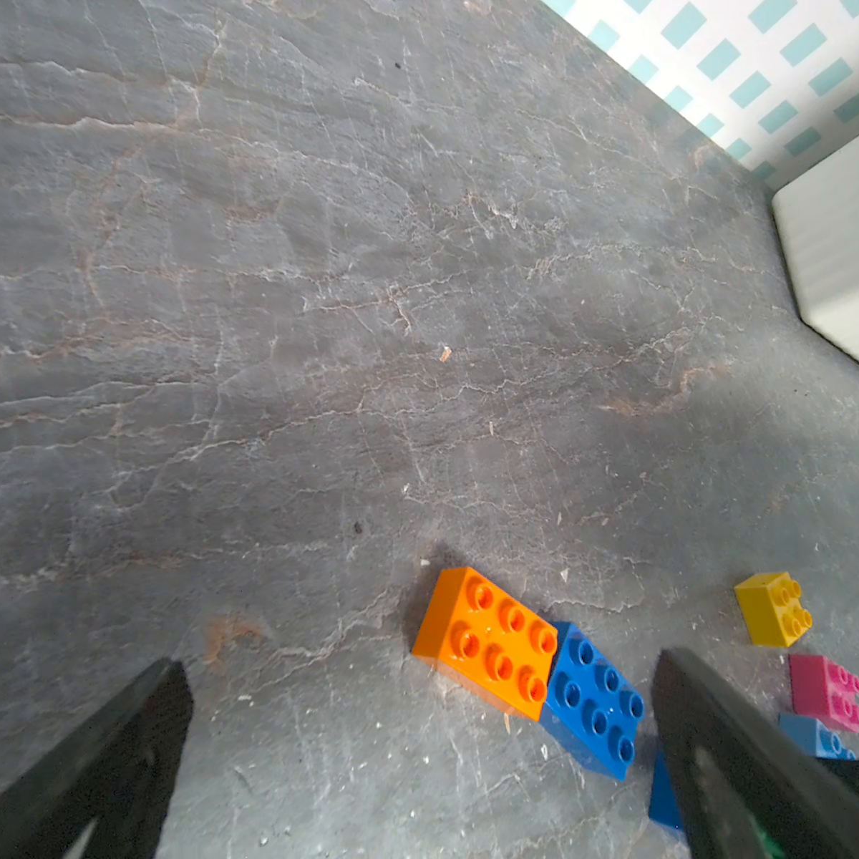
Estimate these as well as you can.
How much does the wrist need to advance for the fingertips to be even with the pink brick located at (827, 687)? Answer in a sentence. Depth-wise, along the approach, the pink brick located at (827, 687) lies in front of the fingers by 12.0 centimetres.
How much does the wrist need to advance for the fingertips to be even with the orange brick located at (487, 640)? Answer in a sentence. Depth-wise, along the approach, the orange brick located at (487, 640) lies in front of the fingers by 5.7 centimetres.
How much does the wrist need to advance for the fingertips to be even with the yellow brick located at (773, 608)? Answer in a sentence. Depth-wise, along the approach, the yellow brick located at (773, 608) lies in front of the fingers by 13.7 centimetres.
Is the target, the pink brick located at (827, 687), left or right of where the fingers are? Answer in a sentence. To grasp the pink brick located at (827, 687), the jaws have to slide right.
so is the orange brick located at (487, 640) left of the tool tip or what No
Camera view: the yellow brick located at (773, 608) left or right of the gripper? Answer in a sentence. For alignment with the yellow brick located at (773, 608), the direction of travel is right.
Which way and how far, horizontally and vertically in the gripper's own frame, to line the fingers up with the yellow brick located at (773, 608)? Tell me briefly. The gripper should go 20.6 centimetres right and 12.8 centimetres down.
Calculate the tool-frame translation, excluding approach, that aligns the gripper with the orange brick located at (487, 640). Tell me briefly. Shift 2.6 centimetres right and 5.6 centimetres down.
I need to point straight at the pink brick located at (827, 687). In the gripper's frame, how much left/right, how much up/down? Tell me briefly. It's 24.1 centimetres right and 17.0 centimetres down.
